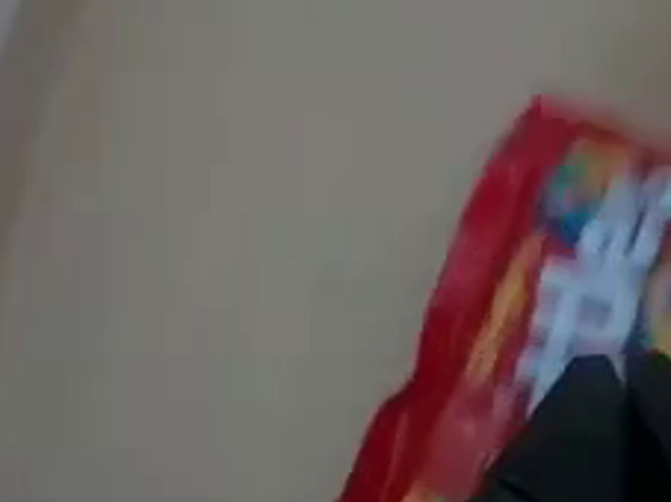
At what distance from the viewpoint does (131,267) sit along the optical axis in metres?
0.164

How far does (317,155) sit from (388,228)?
0.063ft

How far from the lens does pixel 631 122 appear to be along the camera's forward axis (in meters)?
0.142

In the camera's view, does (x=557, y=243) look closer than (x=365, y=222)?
Yes

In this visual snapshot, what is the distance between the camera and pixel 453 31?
16.0 centimetres

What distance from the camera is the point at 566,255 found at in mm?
121

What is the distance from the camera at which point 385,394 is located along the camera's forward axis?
140 millimetres

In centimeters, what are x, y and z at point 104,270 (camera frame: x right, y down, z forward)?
(-3.6, 0.3, 16.6)

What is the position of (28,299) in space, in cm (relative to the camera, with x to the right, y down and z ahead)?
(-4.9, 0.8, 16.9)

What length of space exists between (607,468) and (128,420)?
9.5cm

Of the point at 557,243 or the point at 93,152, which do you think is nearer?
the point at 557,243

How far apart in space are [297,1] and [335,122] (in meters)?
0.027

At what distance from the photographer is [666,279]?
0.116 meters

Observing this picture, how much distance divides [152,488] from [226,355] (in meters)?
0.022

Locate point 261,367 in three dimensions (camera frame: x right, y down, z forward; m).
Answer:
(-0.010, 0.017, 0.149)

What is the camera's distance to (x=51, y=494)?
0.503ft

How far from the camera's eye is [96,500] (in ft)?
0.494

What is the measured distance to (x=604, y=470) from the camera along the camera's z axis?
0.240 feet

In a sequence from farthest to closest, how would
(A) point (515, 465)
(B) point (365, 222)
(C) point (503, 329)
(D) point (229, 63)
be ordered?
(D) point (229, 63), (B) point (365, 222), (C) point (503, 329), (A) point (515, 465)

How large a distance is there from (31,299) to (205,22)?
57 mm

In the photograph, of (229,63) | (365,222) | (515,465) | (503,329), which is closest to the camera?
(515,465)

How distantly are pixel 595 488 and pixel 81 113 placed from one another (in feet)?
0.441
